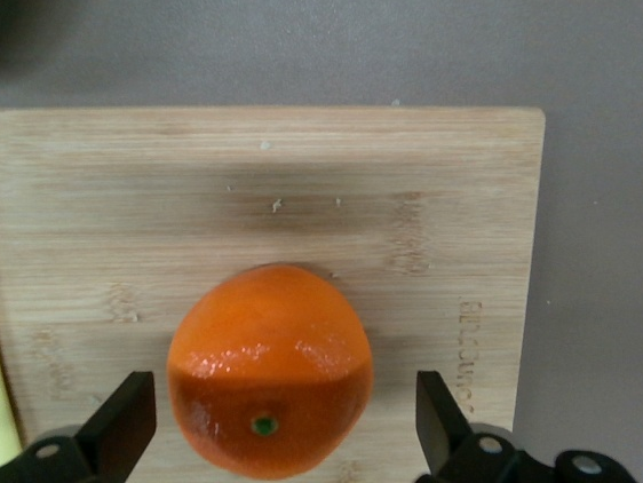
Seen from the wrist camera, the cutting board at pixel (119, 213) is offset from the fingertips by 7 centimetres left.
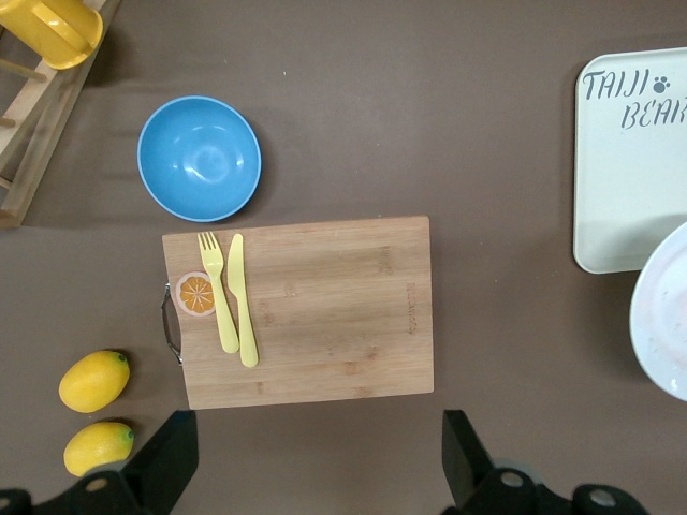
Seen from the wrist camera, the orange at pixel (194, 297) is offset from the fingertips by 18 centimetres left.
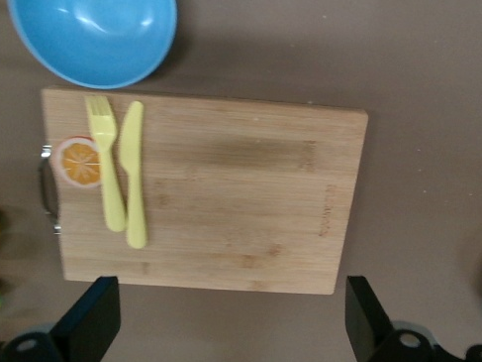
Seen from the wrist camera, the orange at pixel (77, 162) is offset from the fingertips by 18 centimetres left.
